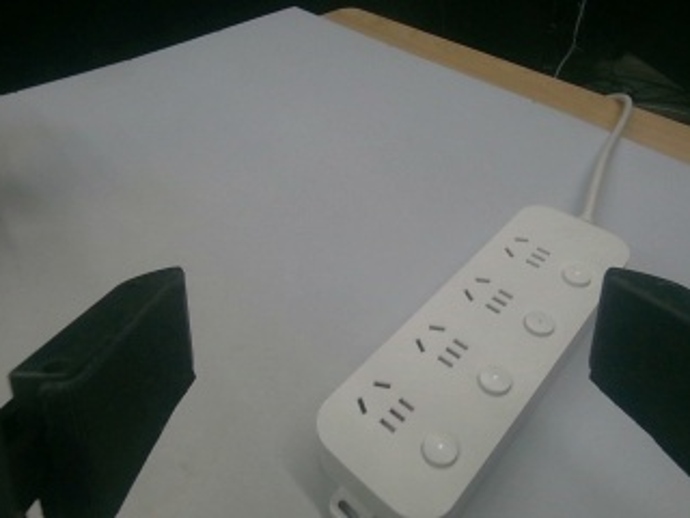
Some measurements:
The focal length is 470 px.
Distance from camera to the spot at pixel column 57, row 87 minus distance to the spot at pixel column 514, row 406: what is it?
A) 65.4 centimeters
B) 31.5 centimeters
B) 31.5 centimeters
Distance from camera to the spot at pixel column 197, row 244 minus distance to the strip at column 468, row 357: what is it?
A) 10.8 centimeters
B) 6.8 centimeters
A) 10.8 centimeters
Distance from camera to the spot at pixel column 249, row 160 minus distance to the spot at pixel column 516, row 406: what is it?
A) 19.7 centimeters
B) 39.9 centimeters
A) 19.7 centimeters
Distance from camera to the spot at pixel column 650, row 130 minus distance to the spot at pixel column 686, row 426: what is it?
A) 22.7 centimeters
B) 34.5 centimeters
B) 34.5 centimeters
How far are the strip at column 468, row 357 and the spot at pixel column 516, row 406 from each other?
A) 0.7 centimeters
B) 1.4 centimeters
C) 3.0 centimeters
C) 3.0 centimeters
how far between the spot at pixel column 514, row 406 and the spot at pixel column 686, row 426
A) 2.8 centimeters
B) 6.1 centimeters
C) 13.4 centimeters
C) 13.4 centimeters
